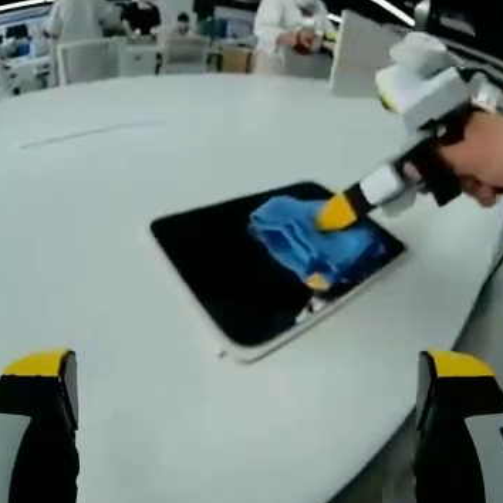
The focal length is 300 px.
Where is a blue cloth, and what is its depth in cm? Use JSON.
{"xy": [284, 225], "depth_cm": 27.7}
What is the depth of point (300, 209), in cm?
28.7
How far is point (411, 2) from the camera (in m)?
3.799
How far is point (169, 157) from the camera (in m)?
0.424
